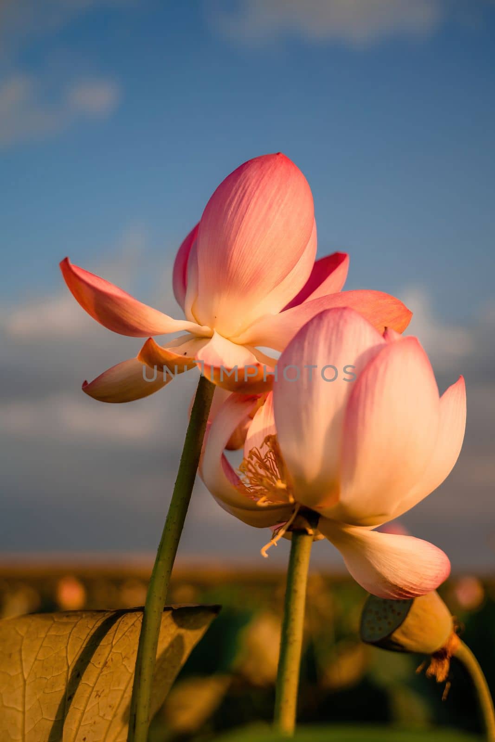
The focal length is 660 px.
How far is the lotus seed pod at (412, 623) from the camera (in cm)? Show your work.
Edge pixels: (359, 623), (453, 623)
Actual size ≈ 9.3 cm
Apparent size = 453 − 359 = 94 px
Distance from the camera = focal length × actual size ÷ apparent size = 660 × 9.3 ÷ 94 = 65.3 cm
